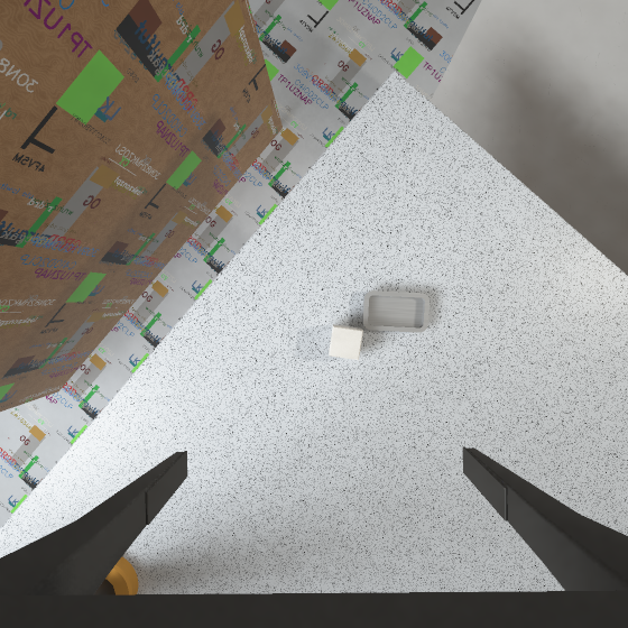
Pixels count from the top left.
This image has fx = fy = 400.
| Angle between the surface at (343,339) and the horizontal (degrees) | 0 |
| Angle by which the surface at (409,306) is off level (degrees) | 0 |
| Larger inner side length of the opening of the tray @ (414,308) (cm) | 7 |
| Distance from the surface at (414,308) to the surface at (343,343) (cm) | 11 |
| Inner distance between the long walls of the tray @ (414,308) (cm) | 4 |
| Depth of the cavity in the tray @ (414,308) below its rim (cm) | 1 |
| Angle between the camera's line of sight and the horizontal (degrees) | 87 |
